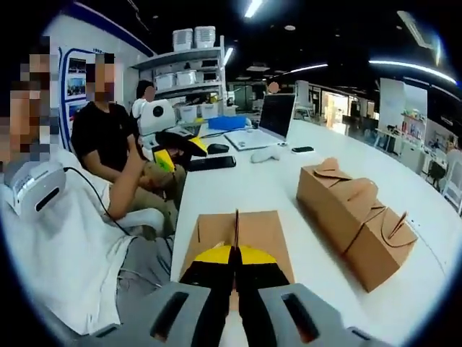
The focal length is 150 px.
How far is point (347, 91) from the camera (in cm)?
351.8
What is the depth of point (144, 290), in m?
0.200
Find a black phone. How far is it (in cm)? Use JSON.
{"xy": [220, 162], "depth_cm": 54.7}
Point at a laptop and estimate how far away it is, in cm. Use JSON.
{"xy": [278, 105], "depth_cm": 75.3}
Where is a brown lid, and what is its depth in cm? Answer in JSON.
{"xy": [356, 193], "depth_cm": 19.1}
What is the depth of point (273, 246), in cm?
12.3
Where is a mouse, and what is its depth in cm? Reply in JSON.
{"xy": [214, 148], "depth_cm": 64.9}
